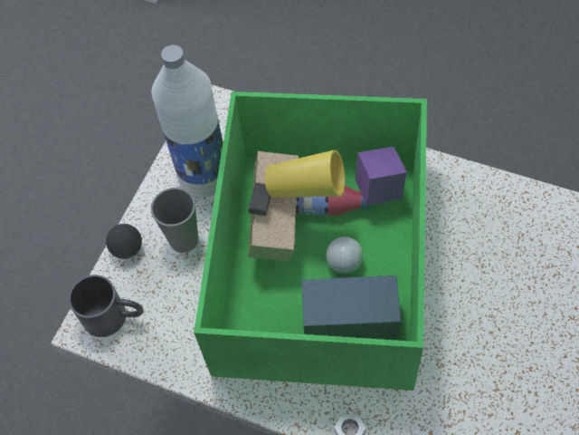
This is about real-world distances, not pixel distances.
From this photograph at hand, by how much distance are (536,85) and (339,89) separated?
520 millimetres

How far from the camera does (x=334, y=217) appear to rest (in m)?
1.393

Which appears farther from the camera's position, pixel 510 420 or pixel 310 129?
pixel 310 129

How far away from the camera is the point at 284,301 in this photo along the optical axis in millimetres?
1323

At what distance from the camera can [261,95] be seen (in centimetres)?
131.5

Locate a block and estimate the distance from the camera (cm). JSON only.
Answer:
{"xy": [260, 200], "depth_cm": 126.6}

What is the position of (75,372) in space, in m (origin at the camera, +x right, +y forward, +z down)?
(-0.483, 1.928, 0.348)

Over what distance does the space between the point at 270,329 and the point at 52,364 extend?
0.833m

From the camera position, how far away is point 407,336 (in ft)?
4.208

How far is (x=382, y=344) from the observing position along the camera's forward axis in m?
1.102

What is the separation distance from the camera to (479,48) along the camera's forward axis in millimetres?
2331

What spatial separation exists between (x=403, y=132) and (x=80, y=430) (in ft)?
3.295

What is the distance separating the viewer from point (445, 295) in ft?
4.317

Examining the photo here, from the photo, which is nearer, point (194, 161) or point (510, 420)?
point (510, 420)

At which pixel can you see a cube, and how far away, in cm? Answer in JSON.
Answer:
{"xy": [380, 176], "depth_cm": 130.6}

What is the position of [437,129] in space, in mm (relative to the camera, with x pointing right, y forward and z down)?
(382, 2205, -228)

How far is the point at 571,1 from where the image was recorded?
7.865 ft

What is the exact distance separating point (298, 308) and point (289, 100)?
0.321 metres

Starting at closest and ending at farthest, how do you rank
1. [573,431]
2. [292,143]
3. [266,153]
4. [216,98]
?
[573,431] → [266,153] → [292,143] → [216,98]
